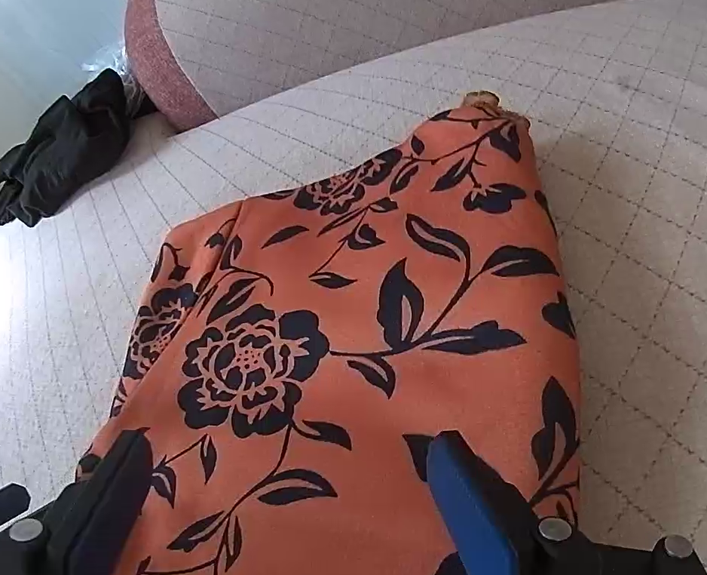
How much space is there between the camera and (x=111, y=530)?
0.073 meters

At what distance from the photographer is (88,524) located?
6.7cm

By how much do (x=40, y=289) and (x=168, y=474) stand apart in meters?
0.409

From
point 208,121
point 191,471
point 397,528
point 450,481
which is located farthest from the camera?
point 208,121

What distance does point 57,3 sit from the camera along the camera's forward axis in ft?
2.255

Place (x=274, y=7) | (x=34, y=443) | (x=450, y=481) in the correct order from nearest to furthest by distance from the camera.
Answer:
(x=450, y=481) < (x=34, y=443) < (x=274, y=7)

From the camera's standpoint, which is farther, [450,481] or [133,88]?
[133,88]

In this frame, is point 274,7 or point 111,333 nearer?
point 111,333

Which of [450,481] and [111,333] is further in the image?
[111,333]

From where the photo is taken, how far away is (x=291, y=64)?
0.538 m

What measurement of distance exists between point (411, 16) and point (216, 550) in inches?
21.78

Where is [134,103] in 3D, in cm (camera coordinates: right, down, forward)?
(-31.7, -28.1, 59.8)

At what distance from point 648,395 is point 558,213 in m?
0.121

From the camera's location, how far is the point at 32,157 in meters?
0.620

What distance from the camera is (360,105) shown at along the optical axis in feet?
1.348

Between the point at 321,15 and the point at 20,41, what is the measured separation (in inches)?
30.71

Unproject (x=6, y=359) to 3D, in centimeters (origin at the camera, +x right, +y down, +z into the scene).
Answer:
(-39.0, 8.0, 41.4)

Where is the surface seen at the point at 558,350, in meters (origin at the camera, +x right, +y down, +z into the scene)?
(0.075, 0.022, 0.156)

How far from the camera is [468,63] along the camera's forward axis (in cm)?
39.0

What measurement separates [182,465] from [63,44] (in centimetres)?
102.0

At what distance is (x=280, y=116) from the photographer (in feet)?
1.502

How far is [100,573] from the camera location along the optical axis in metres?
0.065

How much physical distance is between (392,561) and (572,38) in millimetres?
447
